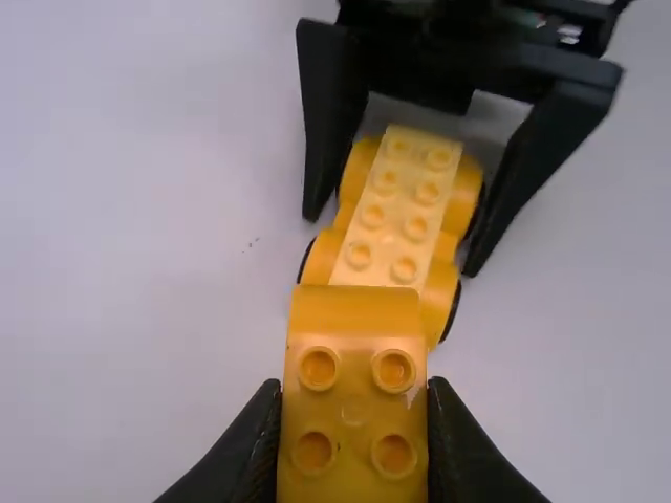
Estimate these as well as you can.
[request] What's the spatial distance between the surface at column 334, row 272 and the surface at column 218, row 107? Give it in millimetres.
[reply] 137
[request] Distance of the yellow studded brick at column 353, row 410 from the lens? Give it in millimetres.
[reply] 86
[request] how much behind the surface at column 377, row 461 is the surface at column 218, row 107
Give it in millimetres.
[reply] 144
